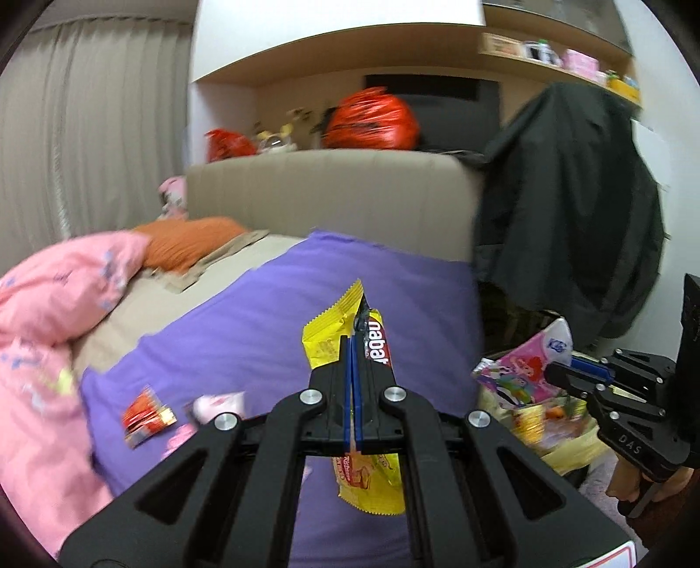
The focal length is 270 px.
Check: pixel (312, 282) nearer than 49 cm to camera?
No.
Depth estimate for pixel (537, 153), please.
Around 50.5 cm.
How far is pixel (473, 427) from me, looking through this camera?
Around 6.1 cm.
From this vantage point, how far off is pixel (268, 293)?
Around 63.3 cm.
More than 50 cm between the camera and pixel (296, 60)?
Yes.
